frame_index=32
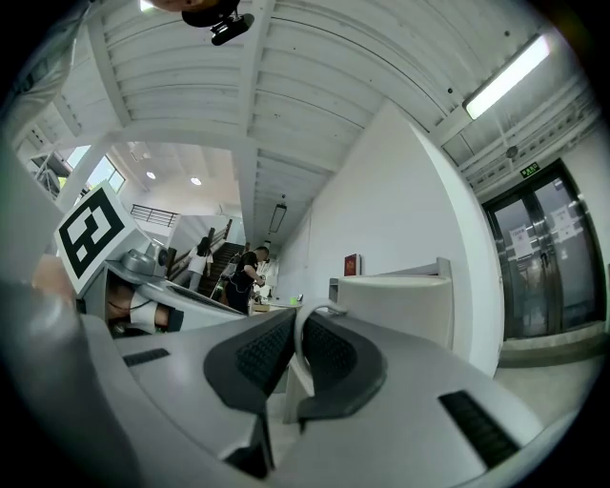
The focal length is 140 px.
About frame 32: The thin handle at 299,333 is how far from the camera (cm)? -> 9.9
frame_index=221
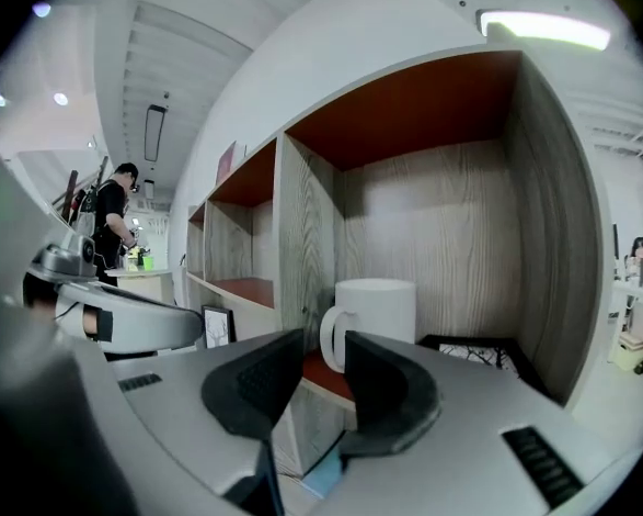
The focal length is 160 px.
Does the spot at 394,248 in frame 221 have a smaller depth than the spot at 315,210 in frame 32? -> yes
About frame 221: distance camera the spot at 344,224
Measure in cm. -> 26.4
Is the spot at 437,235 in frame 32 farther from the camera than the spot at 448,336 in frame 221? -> yes
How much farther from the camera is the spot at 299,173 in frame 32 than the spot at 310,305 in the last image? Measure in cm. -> 195.2
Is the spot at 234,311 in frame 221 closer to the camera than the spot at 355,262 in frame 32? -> yes
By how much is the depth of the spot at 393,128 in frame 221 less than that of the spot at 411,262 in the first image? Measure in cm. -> 49.8
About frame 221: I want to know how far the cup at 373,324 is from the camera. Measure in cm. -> 12.7
